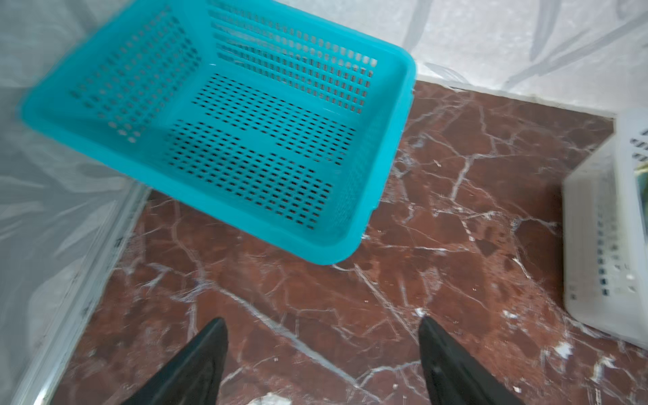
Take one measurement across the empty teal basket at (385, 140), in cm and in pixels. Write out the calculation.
Physical size ≈ 35.3 cm
Edges: (95, 34), (389, 170)
Apparent size = √((389 - 95)² + (170 - 34)²) = 324 px
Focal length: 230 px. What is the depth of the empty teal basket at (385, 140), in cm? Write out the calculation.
Depth = focal length · physical size / apparent size = 230 · 35.3 / 324 = 25.1 cm
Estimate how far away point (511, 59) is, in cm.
38.9
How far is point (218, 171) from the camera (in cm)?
31.9
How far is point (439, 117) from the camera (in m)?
0.381
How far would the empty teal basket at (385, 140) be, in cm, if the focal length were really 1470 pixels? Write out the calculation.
Depth = focal length · physical size / apparent size = 1470 · 35.3 / 324 = 160.2 cm
